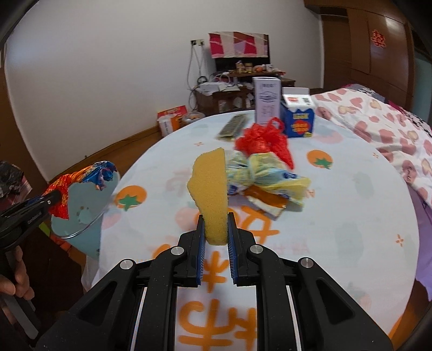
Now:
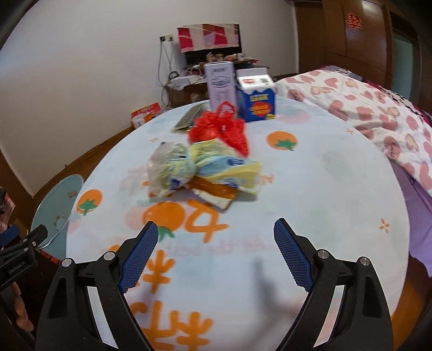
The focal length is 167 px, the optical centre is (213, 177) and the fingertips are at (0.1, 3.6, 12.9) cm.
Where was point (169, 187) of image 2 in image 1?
[226, 192]
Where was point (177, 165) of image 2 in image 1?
[237, 172]
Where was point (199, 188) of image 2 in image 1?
[253, 196]
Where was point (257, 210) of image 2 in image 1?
[303, 220]
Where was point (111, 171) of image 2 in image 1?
[154, 169]
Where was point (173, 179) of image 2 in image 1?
[231, 185]
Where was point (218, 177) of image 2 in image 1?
[274, 187]
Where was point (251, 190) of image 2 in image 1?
[299, 202]
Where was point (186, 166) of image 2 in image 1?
[247, 175]
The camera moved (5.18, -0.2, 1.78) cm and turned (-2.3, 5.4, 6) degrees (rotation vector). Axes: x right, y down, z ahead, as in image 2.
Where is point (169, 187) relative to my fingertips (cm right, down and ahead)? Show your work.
Same point in image 1: (226, 192)
Lens distortion: small
With the camera's turn undone = (226, 192) rotated by (2.3, -5.4, -6) degrees = (211, 185)
Parallax in x = 211 − 169 = 42 px
Pixels from centre = 211 − 213 = -2 px
Depth = (focal length × move right − pixels from centre × move ahead) / parallax = (167 × 5.18 − (-2) × 1.78) / 42 = (865.06 − (-3.56)) / 42 = 868.62 / 42 = 20.7 cm
Right of the camera ≈ -5.6 cm
Down from the camera ≈ 1.3 cm
Offset = (right, down, depth) − fingertips = (-5.6, 1.3, 20.7) − (0.1, 3.6, 12.9) = (-5.7, -2.3, 7.8) cm
Between the fingers? no
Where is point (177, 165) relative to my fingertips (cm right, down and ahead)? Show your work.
Same point in image 1: (237, 172)
Lens distortion: small
With the camera's turn undone = (237, 172) rotated by (2.3, -5.4, -6) degrees = (220, 164)
Parallax in x = 220 − 177 = 43 px
Pixels from centre = 220 − 213 = 7 px
Depth = (focal length × move right − pixels from centre × move ahead) / parallax = (167 × 5.18 − 7 × 1.78) / 43 = (865.06 − 12.46) / 43 = 852.6 / 43 = 19.8 cm
Right of the camera = (x − centre x) × depth / focal length = (177 − 213) × 19.8 / 167 = -4.3 cm
Down from the camera = (y − centre y) × depth / focal length = (165 − 177) × 19.8 / 167 = -1.4 cm
Offset = (right, down, depth) − fingertips = (-4.3, -1.4, 19.8) − (0.1, 3.6, 12.9) = (-4.4, -5.0, 6.9) cm
Between the fingers? no
